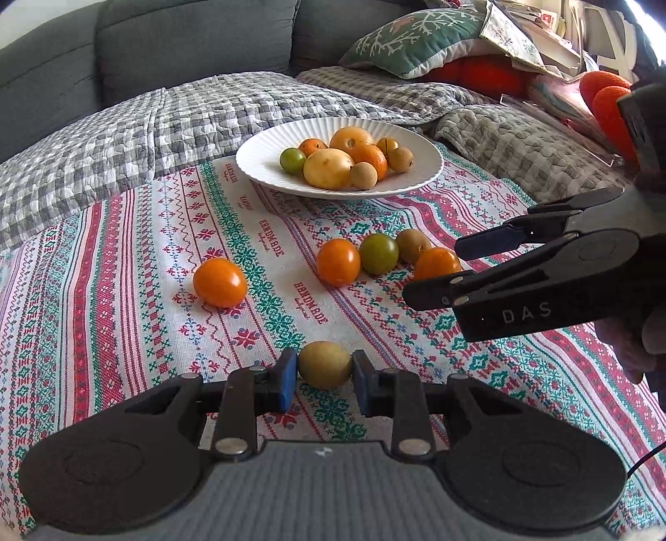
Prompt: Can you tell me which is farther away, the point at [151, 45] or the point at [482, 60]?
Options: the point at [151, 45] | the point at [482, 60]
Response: the point at [151, 45]

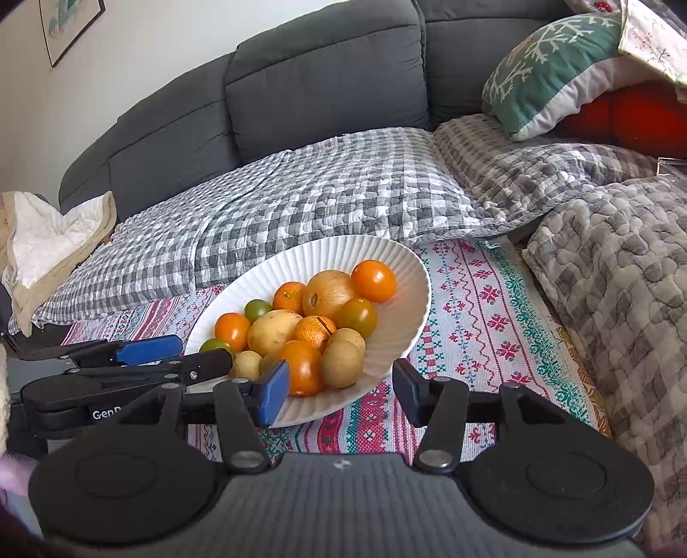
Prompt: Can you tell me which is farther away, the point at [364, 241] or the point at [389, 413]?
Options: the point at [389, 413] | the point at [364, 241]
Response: the point at [364, 241]

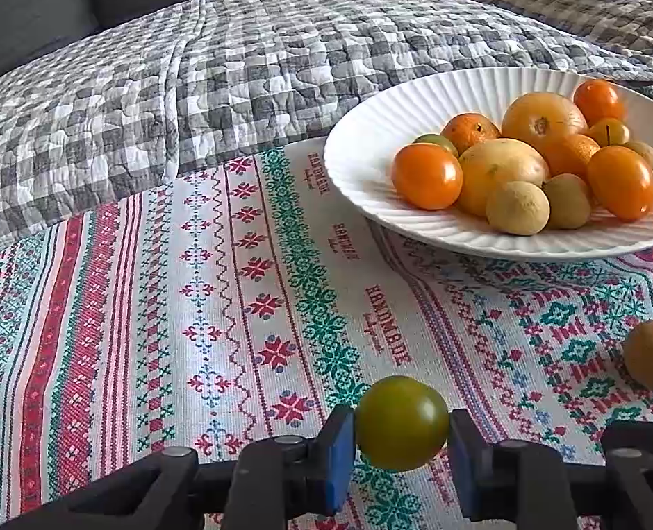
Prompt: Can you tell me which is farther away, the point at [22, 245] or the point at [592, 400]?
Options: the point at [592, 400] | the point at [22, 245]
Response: the point at [22, 245]

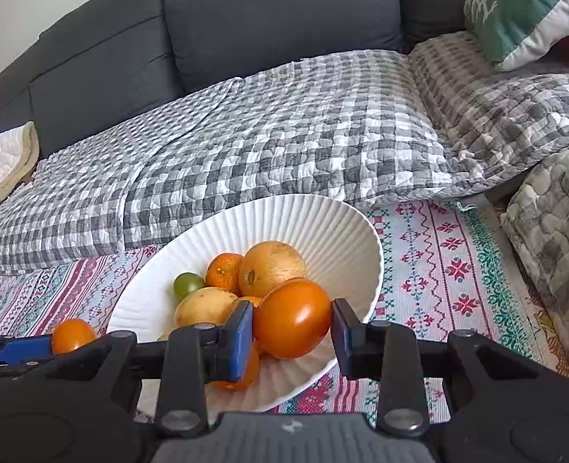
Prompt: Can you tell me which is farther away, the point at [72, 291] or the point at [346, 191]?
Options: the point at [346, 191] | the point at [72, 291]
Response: the point at [72, 291]

